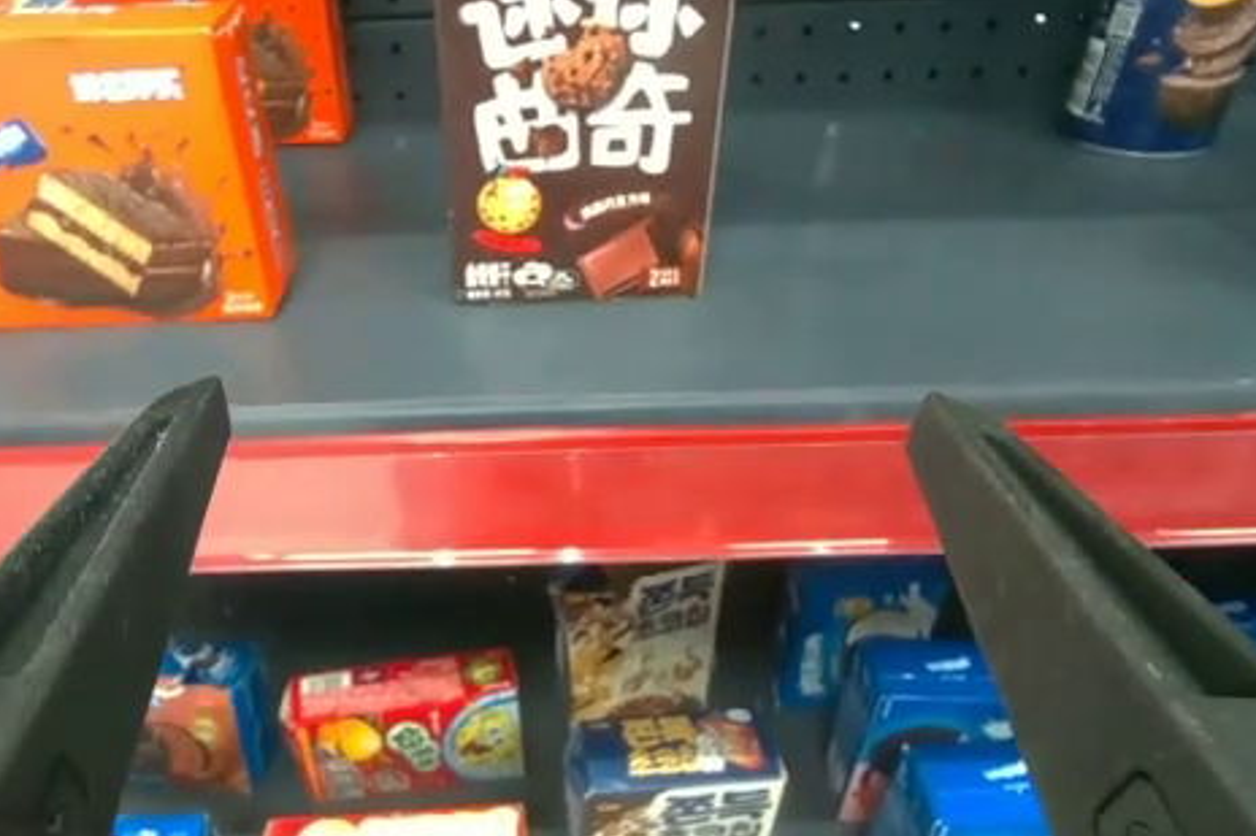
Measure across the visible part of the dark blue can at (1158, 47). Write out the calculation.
Actual size ~ 6.9 cm
Edges: (1095, 24), (1242, 79)
Size in the image = sqrt((1242 - 1095)**2 + (79 - 24)**2) = 157 px
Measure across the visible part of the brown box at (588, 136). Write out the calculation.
Actual size ~ 8.8 cm
Edges: (447, 136), (718, 136)
Size in the image = 718 - 447 = 271 px
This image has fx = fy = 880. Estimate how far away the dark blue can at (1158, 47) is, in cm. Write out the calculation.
Depth = focal length * actual size / size in the image = 880 * 6.9 / 157 = 38.7 cm
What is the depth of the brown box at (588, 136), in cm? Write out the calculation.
Depth = focal length * actual size / size in the image = 880 * 8.8 / 271 = 28.6 cm
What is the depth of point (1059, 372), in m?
0.282
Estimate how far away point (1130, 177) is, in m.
0.418
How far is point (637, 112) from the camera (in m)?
0.280
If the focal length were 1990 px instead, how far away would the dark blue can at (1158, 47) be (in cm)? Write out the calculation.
Depth = focal length * actual size / size in the image = 1990 * 6.9 / 157 = 87.5 cm
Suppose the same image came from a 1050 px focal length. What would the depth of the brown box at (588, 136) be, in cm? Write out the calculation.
Depth = focal length * actual size / size in the image = 1050 * 8.8 / 271 = 34.1 cm
